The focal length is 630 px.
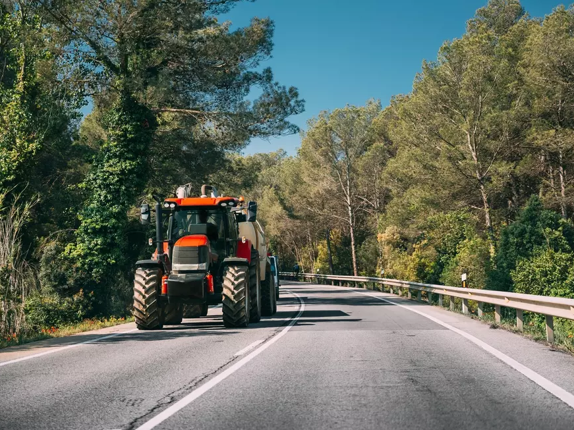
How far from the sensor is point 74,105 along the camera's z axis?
26.6 m

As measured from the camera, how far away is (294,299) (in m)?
30.0

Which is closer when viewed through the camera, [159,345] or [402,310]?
[159,345]

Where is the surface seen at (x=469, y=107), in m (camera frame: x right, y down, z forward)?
(10.98, -6.46, 37.68)

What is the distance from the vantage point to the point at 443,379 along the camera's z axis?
757 centimetres

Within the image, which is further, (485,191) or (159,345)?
(485,191)

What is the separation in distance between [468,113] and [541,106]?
14.5 feet

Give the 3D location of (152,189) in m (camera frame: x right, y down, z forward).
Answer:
(-6.52, -1.25, 30.53)

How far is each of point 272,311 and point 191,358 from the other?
980 cm

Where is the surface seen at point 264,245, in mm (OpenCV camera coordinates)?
(-728, 1007, 20429)

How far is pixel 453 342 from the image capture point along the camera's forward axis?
11.4 m

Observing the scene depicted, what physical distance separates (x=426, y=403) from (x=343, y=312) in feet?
47.2

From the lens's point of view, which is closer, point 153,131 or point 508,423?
point 508,423

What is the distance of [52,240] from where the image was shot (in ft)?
84.5

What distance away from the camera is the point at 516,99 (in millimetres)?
37628

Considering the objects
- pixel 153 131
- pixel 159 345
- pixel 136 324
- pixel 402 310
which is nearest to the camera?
pixel 159 345

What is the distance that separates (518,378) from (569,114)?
31.1 metres

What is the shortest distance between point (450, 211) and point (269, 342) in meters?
29.9

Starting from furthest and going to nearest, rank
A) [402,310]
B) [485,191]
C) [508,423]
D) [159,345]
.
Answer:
[485,191] > [402,310] > [159,345] > [508,423]

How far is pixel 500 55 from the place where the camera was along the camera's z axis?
1532 inches

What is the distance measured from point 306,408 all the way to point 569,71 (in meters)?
29.5

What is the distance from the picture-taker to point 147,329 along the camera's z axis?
15085 mm

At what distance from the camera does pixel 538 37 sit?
32.4 metres
